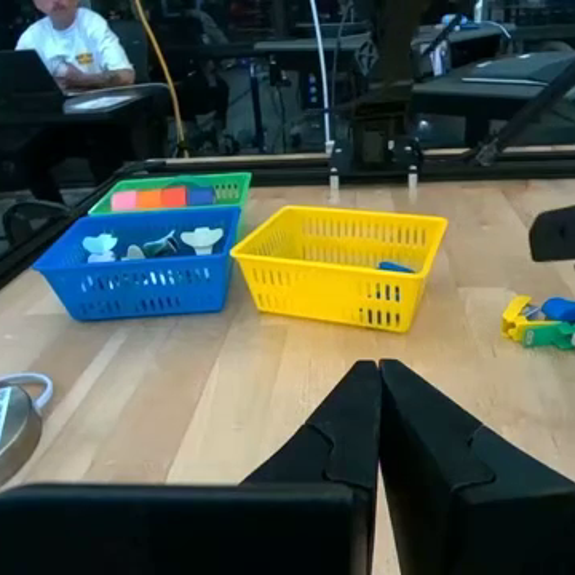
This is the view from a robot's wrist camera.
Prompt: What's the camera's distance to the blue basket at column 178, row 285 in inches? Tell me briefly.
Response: 16.1 in.

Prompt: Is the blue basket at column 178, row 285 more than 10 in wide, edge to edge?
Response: No

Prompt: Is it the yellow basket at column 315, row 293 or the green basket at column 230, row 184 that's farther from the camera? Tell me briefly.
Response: I think the green basket.

